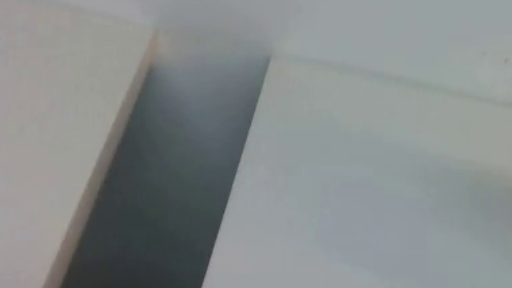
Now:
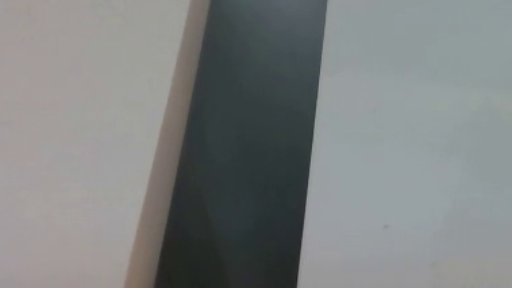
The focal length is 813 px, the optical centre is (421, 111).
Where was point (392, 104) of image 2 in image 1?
[280, 279]
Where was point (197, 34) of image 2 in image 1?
[112, 160]
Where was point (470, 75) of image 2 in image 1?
[356, 264]
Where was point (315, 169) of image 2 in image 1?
out of view
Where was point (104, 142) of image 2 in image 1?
[2, 260]
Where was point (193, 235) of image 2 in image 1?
out of view
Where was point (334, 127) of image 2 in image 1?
out of view
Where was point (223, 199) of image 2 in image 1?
out of view
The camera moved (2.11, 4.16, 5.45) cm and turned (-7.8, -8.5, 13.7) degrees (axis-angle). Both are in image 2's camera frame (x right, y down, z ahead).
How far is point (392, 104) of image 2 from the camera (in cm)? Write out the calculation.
Match in image 1: (280, 279)
Lens distortion: small
With the camera's turn undone = (280, 279) rotated by (7.8, 8.5, -13.7) degrees = (432, 179)
Shift in y = 179 - 104 = 75 px
Pixels from centre = 179 - 111 = 68 px
Depth = (focal length * move down - pixels from centre * move ahead) / shift = (813 * 4.16 - 68 * 5.45) / 75 = (3382.08 - 370.6) / 75 = 3011.48 / 75 = 40.2 cm
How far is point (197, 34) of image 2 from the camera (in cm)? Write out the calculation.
Match in image 1: (112, 160)
Lens distortion: small
With the camera's turn undone = (112, 160) rotated by (7.8, 8.5, -13.7) degrees = (250, 105)
Shift in y = 105 - 34 = 71 px
Pixels from centre = 105 - 111 = -6 px
Depth = (focal length * move down - pixels from centre * move ahead) / shift = (813 * 4.16 - (-6) * 5.45) / 71 = (3382.08 - (-32.7)) / 71 = 3414.78 / 71 = 48.1 cm
